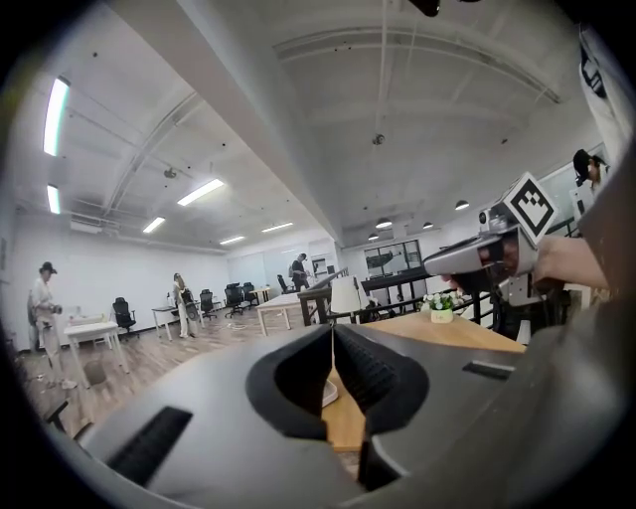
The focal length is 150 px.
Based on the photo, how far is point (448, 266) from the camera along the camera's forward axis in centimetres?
15.7

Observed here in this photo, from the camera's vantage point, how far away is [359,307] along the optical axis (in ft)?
2.341

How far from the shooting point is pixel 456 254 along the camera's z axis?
0.474ft
